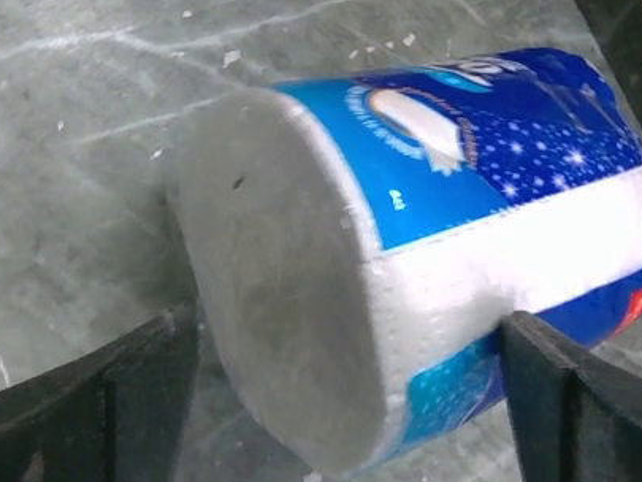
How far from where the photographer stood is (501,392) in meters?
0.156

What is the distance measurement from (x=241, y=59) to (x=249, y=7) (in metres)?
0.020

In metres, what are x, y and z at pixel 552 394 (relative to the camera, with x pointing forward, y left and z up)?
(0.109, -0.042, -0.028)

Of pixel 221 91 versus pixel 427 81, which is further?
pixel 221 91

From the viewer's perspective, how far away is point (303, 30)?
0.784ft

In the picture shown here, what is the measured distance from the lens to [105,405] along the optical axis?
97mm

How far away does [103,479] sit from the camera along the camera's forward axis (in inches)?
3.81

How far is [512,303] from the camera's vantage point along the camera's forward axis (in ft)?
0.464

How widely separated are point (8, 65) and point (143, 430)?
12.8cm

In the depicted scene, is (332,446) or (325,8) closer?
(332,446)

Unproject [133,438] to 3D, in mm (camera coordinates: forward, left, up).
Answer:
(109, 32, -34)

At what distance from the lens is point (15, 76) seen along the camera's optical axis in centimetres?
19.0

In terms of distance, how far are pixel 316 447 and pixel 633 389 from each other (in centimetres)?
8.6

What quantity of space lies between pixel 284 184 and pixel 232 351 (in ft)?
0.211

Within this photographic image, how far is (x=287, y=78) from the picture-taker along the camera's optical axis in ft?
0.770

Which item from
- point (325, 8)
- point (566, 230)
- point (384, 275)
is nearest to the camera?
point (384, 275)

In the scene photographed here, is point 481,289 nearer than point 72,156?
Yes

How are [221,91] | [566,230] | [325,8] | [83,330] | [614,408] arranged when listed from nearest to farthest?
[614,408] < [566,230] < [83,330] < [221,91] < [325,8]

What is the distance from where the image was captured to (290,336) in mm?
152

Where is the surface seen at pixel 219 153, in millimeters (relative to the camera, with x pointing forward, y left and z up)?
(159, 25, 22)

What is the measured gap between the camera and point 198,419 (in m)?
0.212
